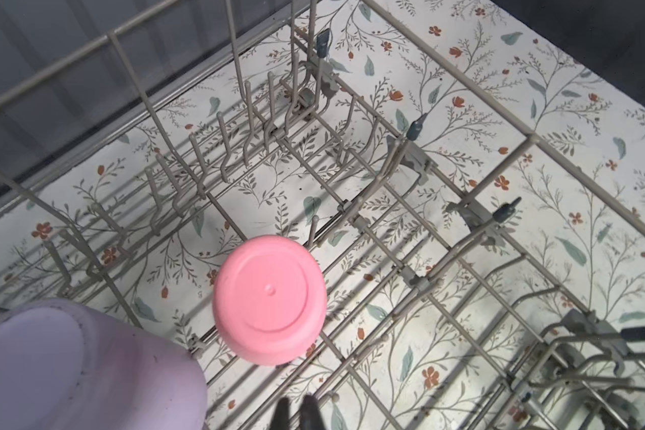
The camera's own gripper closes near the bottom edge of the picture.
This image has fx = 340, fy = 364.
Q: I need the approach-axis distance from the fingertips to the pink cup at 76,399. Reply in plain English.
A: It's 3.1cm.
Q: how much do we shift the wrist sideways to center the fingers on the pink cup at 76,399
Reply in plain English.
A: Close to 8.6cm left.
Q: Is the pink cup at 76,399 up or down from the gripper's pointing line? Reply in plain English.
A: The gripper should go down.
